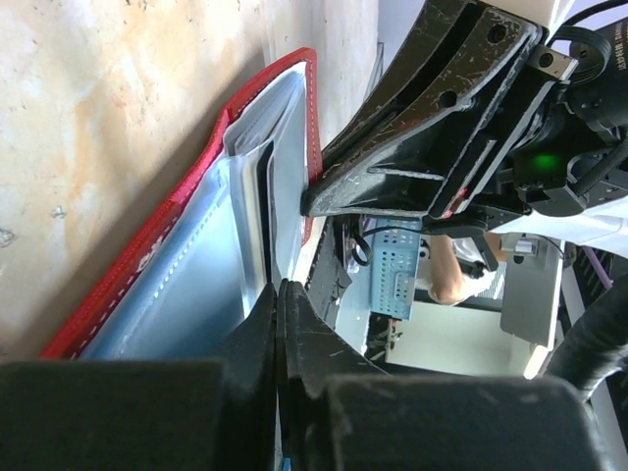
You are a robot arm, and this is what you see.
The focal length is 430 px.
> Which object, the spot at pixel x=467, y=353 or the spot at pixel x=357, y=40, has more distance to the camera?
The spot at pixel x=467, y=353 is deeper.
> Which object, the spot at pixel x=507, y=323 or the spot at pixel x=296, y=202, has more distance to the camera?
The spot at pixel x=507, y=323 is deeper.
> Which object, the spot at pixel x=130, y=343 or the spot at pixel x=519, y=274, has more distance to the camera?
The spot at pixel x=519, y=274 is deeper.
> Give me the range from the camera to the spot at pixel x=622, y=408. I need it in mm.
Maybe 3823 mm.
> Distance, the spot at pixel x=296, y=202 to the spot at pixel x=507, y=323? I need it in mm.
I'd say 1081 mm.
